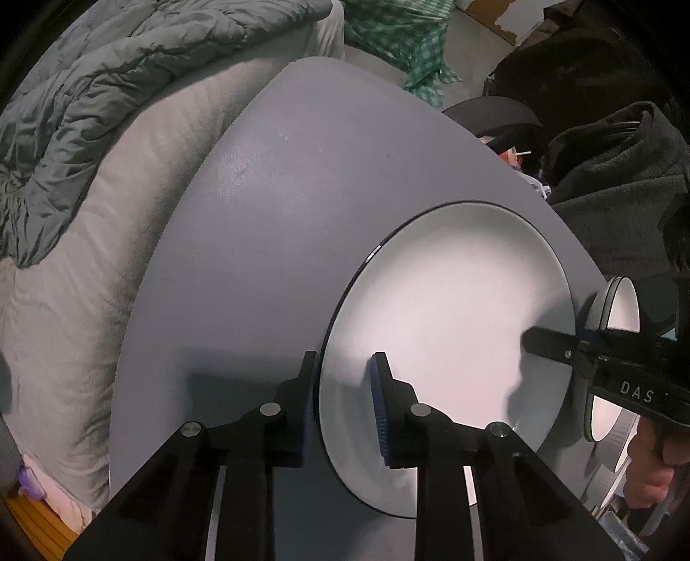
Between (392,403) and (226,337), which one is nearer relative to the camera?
(392,403)

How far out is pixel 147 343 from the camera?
0.105m

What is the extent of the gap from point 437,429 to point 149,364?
133 mm

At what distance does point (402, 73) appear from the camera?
3.007 feet

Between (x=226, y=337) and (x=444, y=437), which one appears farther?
(x=226, y=337)

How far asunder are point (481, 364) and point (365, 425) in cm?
8.4

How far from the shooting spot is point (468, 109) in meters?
0.238

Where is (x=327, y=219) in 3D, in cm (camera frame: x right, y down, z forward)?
(-0.8, -3.6, 12.8)

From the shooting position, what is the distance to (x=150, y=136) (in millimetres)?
313

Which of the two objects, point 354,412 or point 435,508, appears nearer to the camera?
point 435,508

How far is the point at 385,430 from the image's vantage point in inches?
2.93

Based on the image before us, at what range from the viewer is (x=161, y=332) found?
0.107 metres

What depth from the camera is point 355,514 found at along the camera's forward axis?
0.127m

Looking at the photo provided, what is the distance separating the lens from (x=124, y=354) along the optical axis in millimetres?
100

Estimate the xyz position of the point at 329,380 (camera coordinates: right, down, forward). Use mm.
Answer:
(-6, 37, 104)

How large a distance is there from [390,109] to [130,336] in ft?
0.665

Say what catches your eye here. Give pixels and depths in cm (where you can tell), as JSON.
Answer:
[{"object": "grey table", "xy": [268, 225], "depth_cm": 12.1}, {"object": "green checked cloth", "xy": [400, 39]}, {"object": "grey duvet", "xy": [86, 112]}]

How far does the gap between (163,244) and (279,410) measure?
0.320 feet
